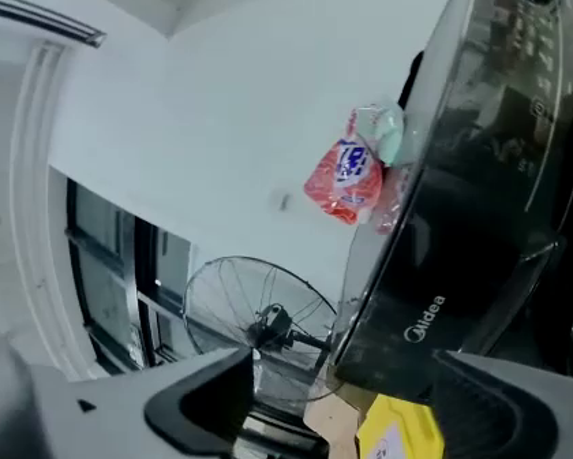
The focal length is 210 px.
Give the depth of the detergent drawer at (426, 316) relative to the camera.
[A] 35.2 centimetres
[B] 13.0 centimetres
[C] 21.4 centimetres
B
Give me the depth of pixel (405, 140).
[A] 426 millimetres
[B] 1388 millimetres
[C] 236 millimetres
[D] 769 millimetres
C
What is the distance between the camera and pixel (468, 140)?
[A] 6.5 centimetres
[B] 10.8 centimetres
B
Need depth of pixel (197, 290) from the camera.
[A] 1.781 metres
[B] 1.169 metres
A
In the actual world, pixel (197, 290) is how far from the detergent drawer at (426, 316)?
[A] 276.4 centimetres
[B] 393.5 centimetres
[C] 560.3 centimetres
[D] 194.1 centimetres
D
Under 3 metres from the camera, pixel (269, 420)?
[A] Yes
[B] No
A
